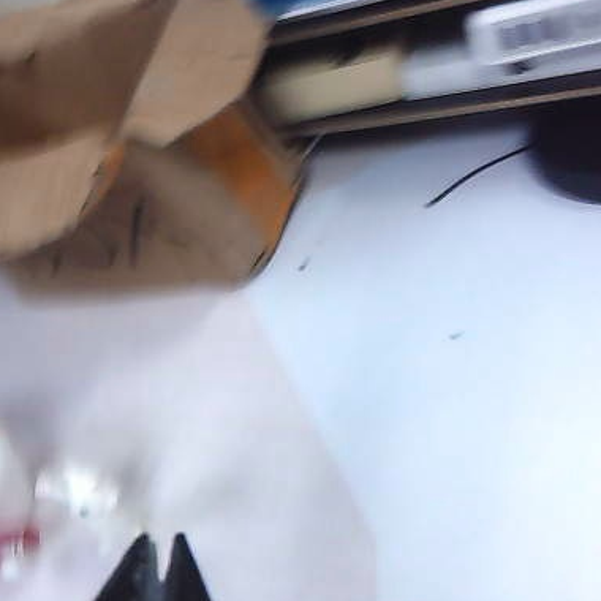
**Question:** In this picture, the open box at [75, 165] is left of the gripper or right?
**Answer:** left

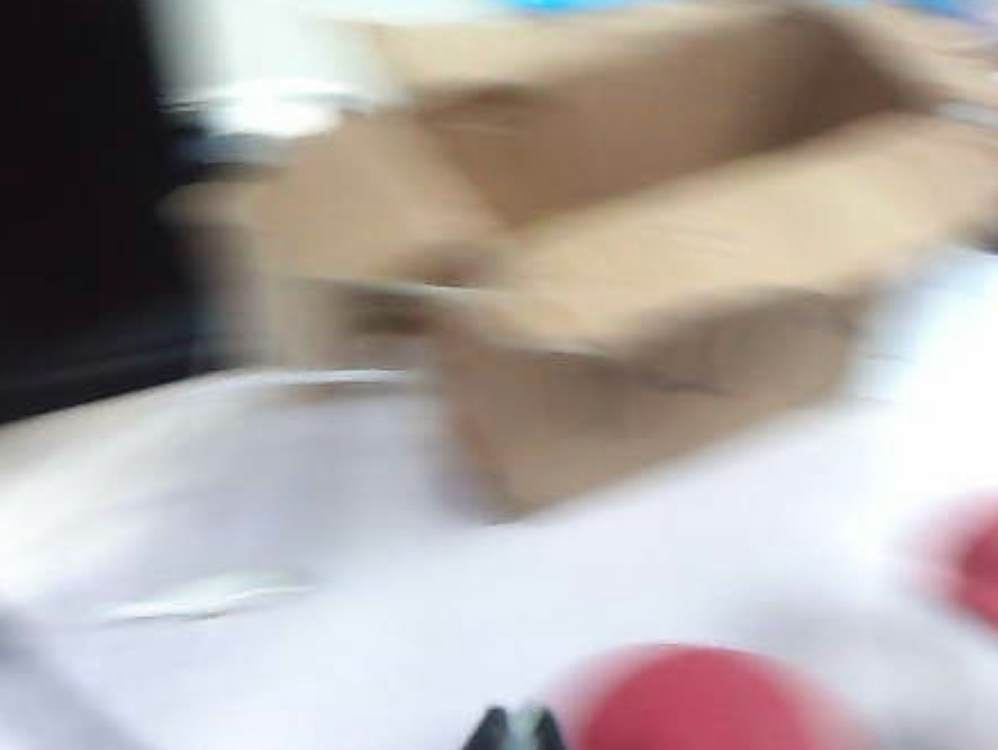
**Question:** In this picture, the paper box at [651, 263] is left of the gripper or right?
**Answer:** right

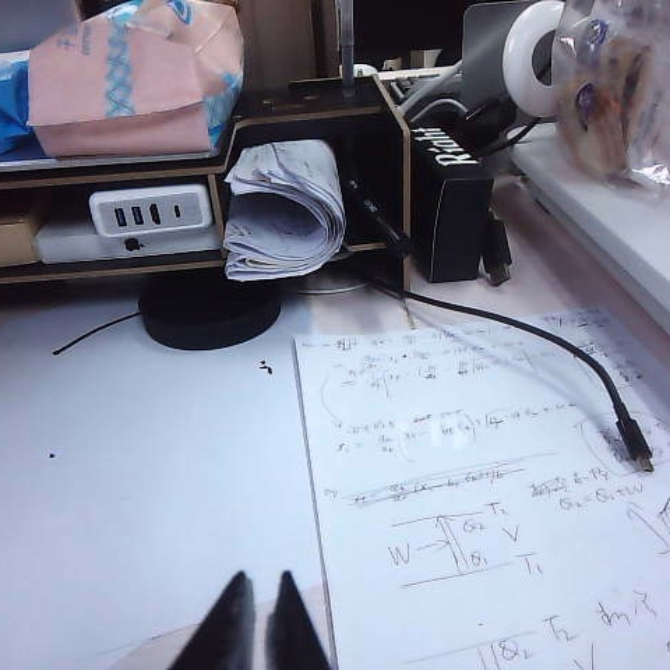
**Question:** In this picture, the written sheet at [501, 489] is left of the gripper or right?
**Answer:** right

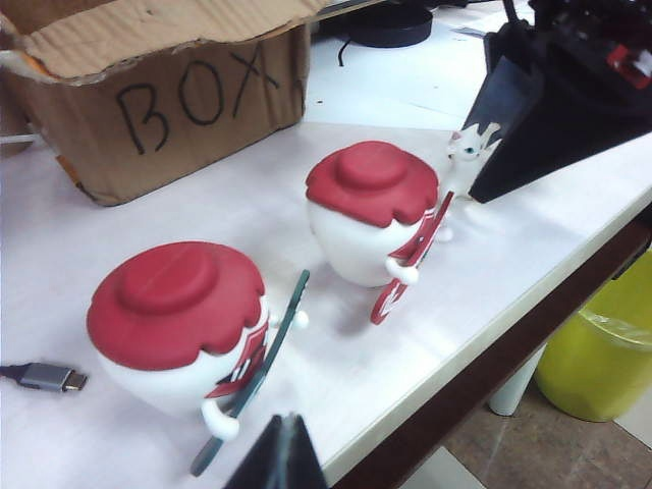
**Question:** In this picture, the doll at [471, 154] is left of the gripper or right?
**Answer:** right

